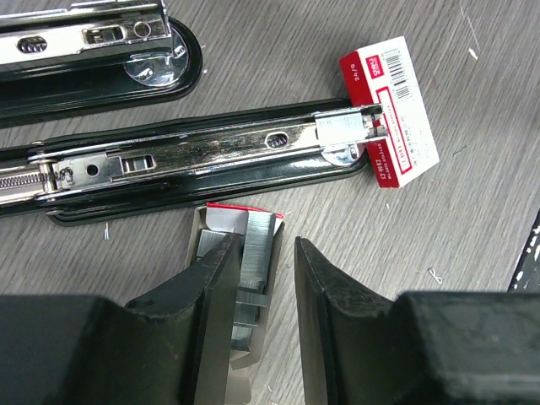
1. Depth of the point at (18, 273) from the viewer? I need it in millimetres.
136mm
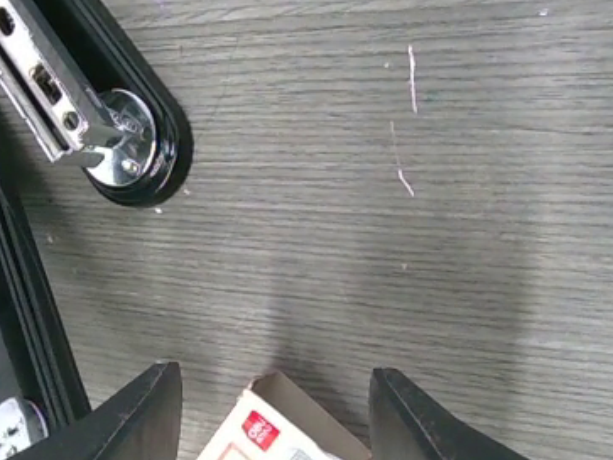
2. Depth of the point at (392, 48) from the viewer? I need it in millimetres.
180mm
